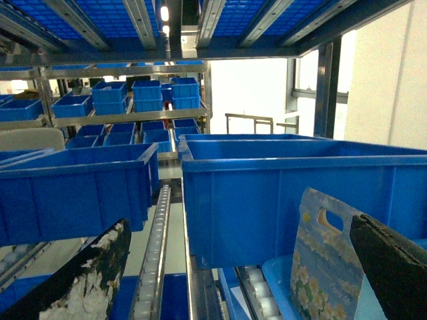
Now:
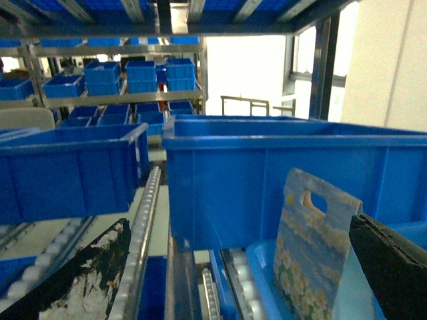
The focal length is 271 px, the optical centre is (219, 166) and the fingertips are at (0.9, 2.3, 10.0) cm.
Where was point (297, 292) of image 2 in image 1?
[316, 307]
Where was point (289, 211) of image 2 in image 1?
[306, 228]
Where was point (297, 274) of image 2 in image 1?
[315, 289]
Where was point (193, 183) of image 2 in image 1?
[211, 203]
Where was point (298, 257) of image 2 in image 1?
[316, 273]
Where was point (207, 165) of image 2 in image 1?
[224, 185]
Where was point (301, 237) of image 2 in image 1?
[318, 254]
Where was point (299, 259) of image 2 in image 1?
[317, 275]
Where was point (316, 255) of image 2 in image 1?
[334, 270]
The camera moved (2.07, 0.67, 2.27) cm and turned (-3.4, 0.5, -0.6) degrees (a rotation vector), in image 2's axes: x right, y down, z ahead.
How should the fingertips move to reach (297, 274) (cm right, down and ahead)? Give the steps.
Match in image 1: (315, 289)
Lens distortion: small
Without the rotation = (315, 289) rotated by (3.4, -0.5, 0.6) degrees = (309, 271)
Shift in x = 309 - 297 = 12 px
Pixels from centre = 309 - 219 = 90 px
Depth = (focal length * move right - pixels from centre * move ahead) / shift = (271 * 2.07 - 90 * 2.27) / 12 = (560.97 - 204.3) / 12 = 356.67 / 12 = 29.7 cm
Right of the camera = (x - centre x) * depth / focal length = (297 - 219) * 29.7 / 271 = 8.5 cm
Down from the camera = (y - centre y) * depth / focal length = (274 - 166) * 29.7 / 271 = 11.8 cm
From the fingertips = (right, down, depth) - fingertips = (8.5, 11.8, 29.7) - (0.9, 2.3, 10.0) = (7.6, 9.5, 19.7) cm
Between the fingers? no
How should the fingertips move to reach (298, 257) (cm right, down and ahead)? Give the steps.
Match in image 1: (316, 273)
Lens distortion: small
Without the rotation = (316, 273) rotated by (3.4, -0.5, 0.6) degrees = (310, 255)
Shift in x = 310 - 298 = 12 px
Pixels from centre = 310 - 219 = 91 px
Depth = (focal length * move right - pixels from centre * move ahead) / shift = (271 * 2.07 - 91 * 2.27) / 12 = (560.97 - 206.57) / 12 = 354.4 / 12 = 29.5 cm
Right of the camera: about 8.6 cm
Down from the camera: about 10.1 cm
From the fingertips = (right, down, depth) - fingertips = (8.6, 10.1, 29.5) - (0.9, 2.3, 10.0) = (7.7, 7.8, 19.5) cm
Between the fingers? no
